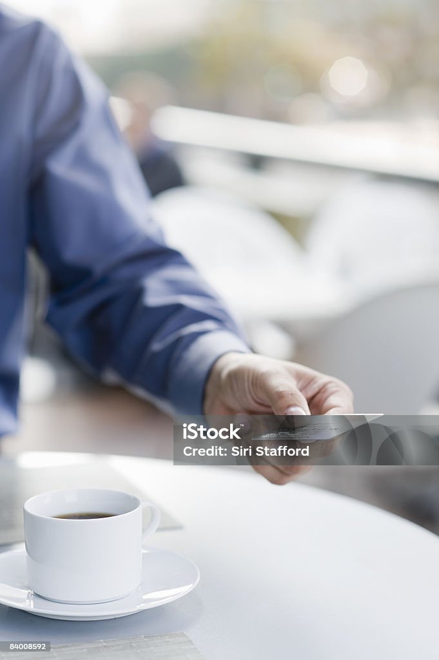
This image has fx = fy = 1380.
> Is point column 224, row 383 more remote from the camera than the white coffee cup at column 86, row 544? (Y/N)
Y
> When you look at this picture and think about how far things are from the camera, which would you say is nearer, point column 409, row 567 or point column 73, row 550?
Point column 73, row 550
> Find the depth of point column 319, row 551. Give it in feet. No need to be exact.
Approximately 4 ft
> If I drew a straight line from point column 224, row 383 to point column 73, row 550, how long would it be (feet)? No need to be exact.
Approximately 1 ft
